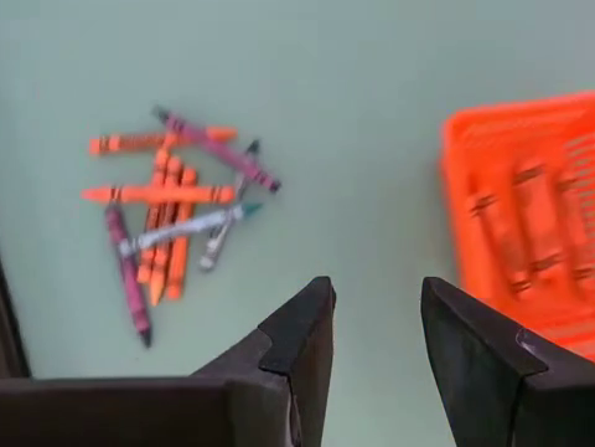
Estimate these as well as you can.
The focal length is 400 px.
Operator: Estimate the distance between the camera and the orange tray located at (560, 224). (Unit: metres) Format: JSON
Robot: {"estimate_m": 0.249}
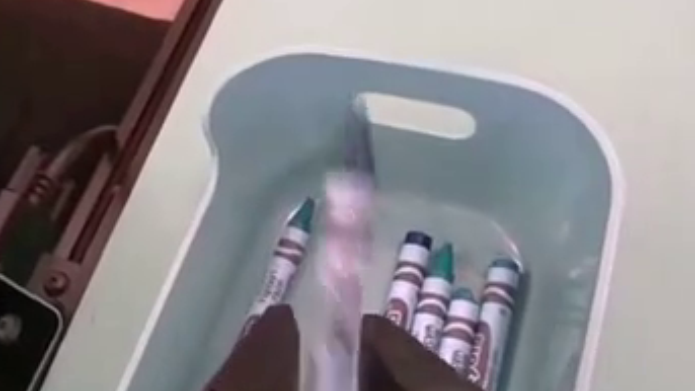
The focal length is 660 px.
Operator: Estimate the distance between the camera and the spot at (487, 294). (Unit: metres) Format: JSON
Robot: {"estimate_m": 0.194}
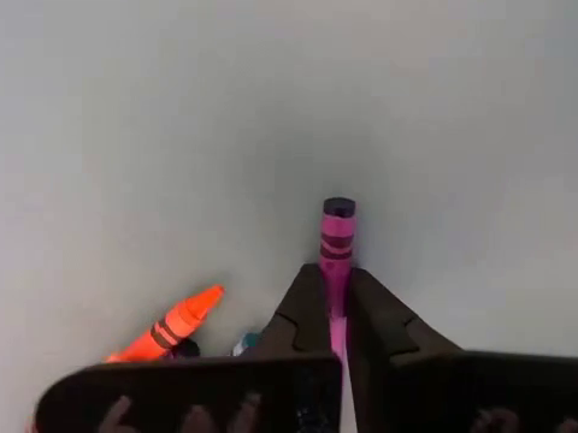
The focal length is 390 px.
Operator: Estimate the distance between the camera and the spot at (490, 381). (Unit: metres) Format: JSON
Robot: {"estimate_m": 0.037}
